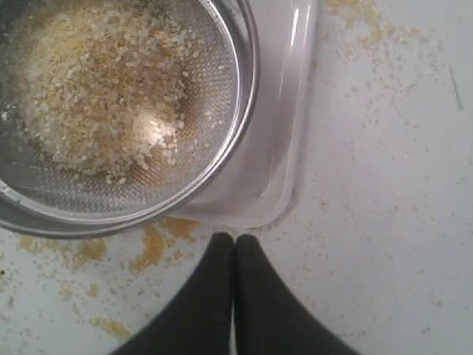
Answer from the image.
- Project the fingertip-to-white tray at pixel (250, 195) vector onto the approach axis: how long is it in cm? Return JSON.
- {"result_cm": 16.6}
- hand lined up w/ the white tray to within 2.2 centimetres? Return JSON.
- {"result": false}
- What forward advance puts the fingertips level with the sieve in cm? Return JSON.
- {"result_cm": 14.5}
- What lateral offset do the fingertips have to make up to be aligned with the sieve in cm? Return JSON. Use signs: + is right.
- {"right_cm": -13.6}
